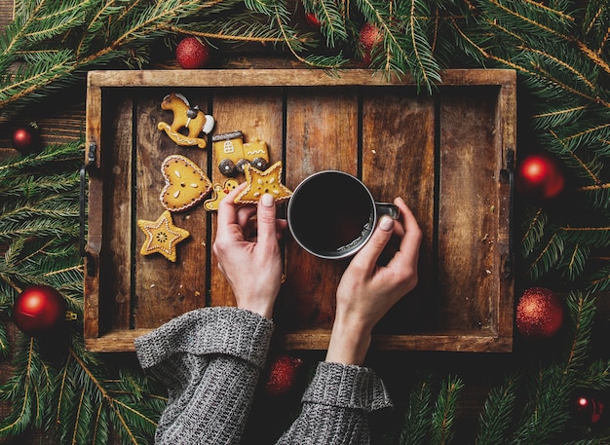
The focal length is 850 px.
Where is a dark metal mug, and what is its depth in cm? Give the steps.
Position in the image: (334, 214)
Opposite edges: (287, 216), (398, 211)
Span in pixels = √((398 − 287)² + (216 − 211)²) = 111 px
Real span ≈ 10.9 cm
Depth = focal length × real span ÷ span in pixels = 850 × 10.9 ÷ 111 = 83.5 cm
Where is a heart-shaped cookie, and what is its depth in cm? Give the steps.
Position in the image: (182, 183)
Opposite edges: (179, 155), (185, 209)
Span in pixels = √((185 − 179)² + (209 − 155)²) = 54 px
Real span ≈ 5.7 cm
Depth = focal length × real span ÷ span in pixels = 850 × 5.7 ÷ 54 = 89.7 cm
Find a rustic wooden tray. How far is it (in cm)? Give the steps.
Position in the image: (307, 142)
Opposite edges: (91, 195), (509, 201)
Span in pixels = √((509 − 91)² + (201 − 195)²) = 418 px
Real span ≈ 43.6 cm
Depth = focal length × real span ÷ span in pixels = 850 × 43.6 ÷ 418 = 88.7 cm
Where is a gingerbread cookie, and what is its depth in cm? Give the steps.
Position in the image: (263, 184)
Opposite edges: (235, 199), (281, 180)
Span in pixels = √((281 − 235)² + (199 − 180)²) = 50 px
Real span ≈ 5.0 cm
Depth = focal length × real span ÷ span in pixels = 850 × 5.0 ÷ 50 = 85.0 cm
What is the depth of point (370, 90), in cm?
87.7
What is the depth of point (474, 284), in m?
0.889
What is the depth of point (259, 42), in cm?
91.0
